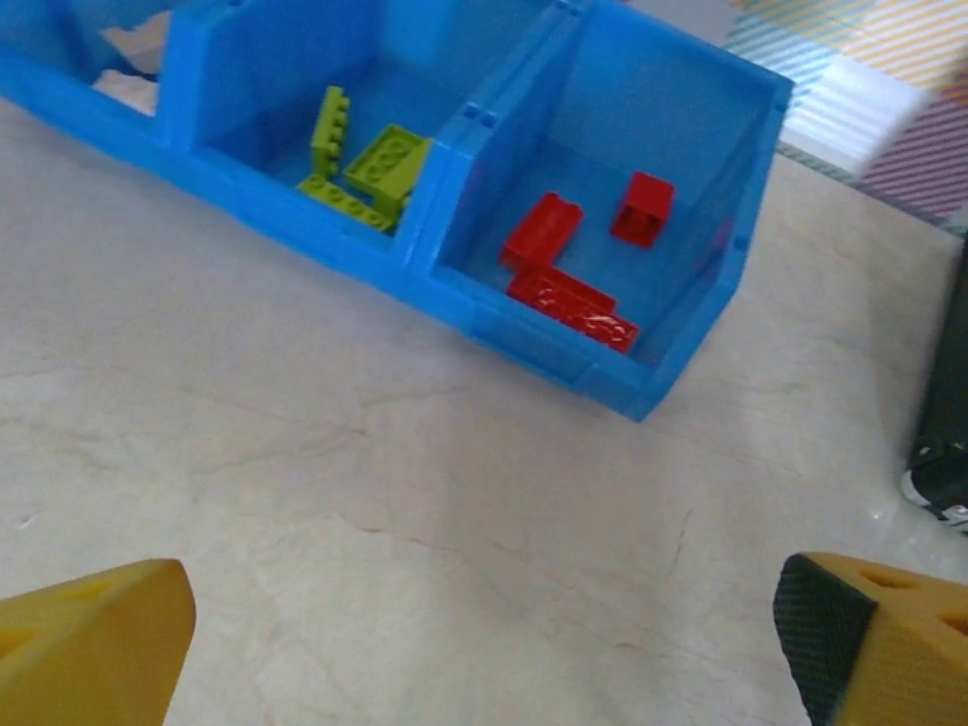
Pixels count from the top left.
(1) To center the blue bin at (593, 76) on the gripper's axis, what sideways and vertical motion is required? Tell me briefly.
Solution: Go 78mm to the right and 71mm up.
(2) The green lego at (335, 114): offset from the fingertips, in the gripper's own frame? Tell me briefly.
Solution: Move the gripper 99mm to the left, 48mm up and 366mm forward.
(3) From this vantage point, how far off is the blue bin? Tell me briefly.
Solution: About 414mm.
